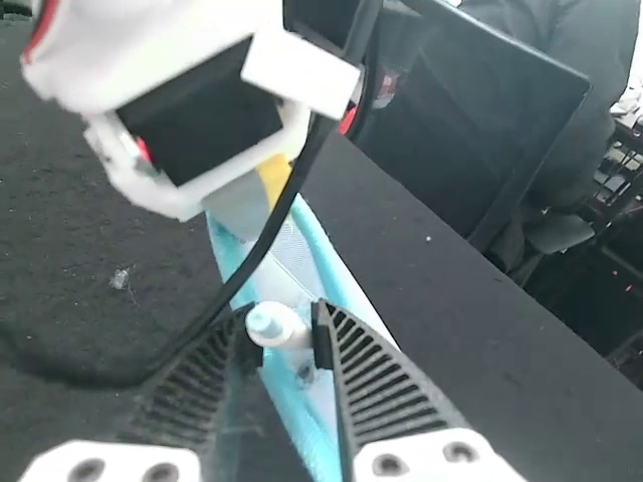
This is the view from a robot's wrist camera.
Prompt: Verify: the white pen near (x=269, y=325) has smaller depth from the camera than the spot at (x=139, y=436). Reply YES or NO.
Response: NO

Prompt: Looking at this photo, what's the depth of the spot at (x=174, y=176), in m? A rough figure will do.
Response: Its depth is about 0.10 m.

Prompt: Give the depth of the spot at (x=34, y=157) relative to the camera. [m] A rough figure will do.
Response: I'd say 0.35 m.

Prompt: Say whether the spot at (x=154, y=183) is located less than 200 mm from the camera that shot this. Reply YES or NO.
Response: YES

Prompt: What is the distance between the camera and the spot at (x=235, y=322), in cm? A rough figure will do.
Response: Maybe 12 cm.

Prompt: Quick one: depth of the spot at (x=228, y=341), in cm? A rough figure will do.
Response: Roughly 11 cm from the viewpoint.

